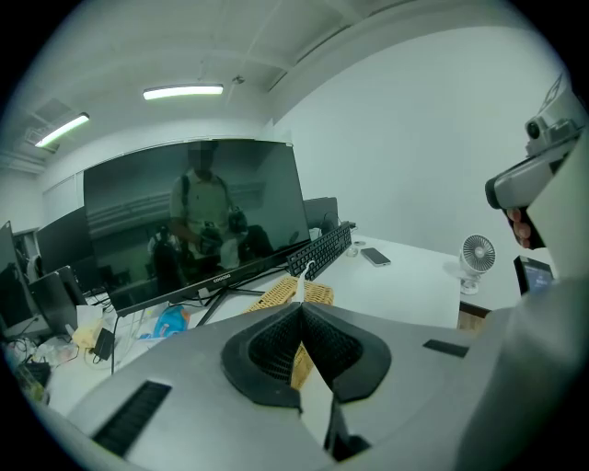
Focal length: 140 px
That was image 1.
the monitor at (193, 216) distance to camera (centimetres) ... 27.7
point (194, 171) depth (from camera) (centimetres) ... 26.9
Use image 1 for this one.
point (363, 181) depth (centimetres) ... 131.5
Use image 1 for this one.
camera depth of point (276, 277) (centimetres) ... 49.8
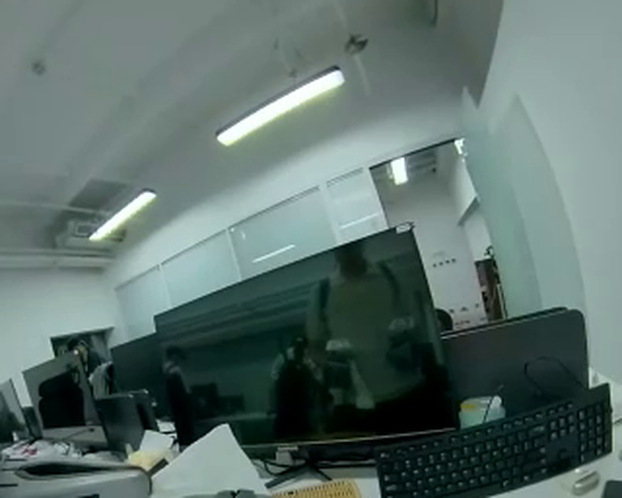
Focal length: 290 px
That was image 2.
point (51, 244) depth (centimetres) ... 334.0
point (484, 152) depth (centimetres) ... 230.2
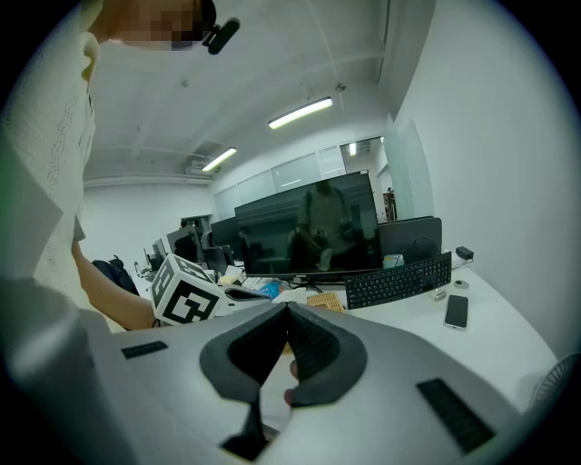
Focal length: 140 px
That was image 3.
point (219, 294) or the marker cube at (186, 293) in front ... marker cube at (186, 293)
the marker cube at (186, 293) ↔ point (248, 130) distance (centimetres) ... 400.0
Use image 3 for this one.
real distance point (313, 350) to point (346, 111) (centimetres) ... 355.5
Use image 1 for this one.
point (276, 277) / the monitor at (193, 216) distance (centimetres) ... 34.0
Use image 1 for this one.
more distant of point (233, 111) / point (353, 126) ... point (233, 111)
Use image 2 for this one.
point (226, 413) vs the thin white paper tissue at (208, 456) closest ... thin white paper tissue at (208, 456)
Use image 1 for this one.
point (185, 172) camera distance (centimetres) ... 25.7
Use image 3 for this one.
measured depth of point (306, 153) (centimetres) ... 271.6
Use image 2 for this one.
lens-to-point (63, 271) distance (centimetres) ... 344.7
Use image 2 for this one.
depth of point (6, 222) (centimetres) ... 280.4
